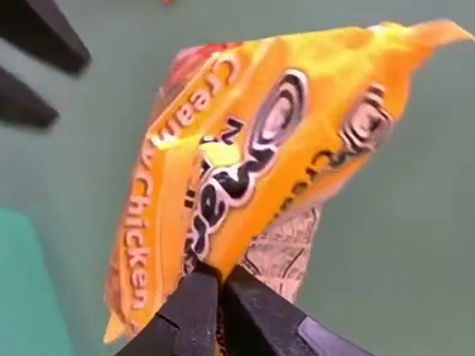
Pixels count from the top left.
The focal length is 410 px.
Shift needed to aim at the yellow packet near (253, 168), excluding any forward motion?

4 millimetres right; 34 millimetres up

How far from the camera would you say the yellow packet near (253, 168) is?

91 millimetres

